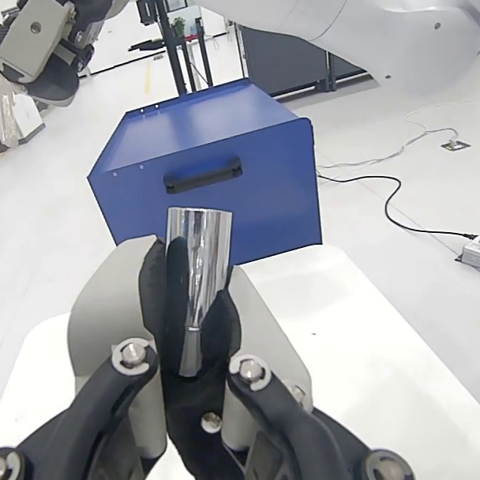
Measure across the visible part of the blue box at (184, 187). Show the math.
Real span ≈ 40.2 cm
Edge pixels: (100, 211), (313, 152)
Span in the image = √((313 - 100)² + (211 - 152)²) = 221 px
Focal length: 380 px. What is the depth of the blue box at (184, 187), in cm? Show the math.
Distance from the camera = focal length · real span / span in the image = 380 · 40.2 / 221 = 69.1 cm
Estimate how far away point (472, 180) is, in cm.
187.9
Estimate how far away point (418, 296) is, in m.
1.347
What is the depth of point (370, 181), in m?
2.140
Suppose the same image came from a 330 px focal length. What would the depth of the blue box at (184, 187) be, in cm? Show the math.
Distance from the camera = focal length · real span / span in the image = 330 · 40.2 / 221 = 60.0 cm
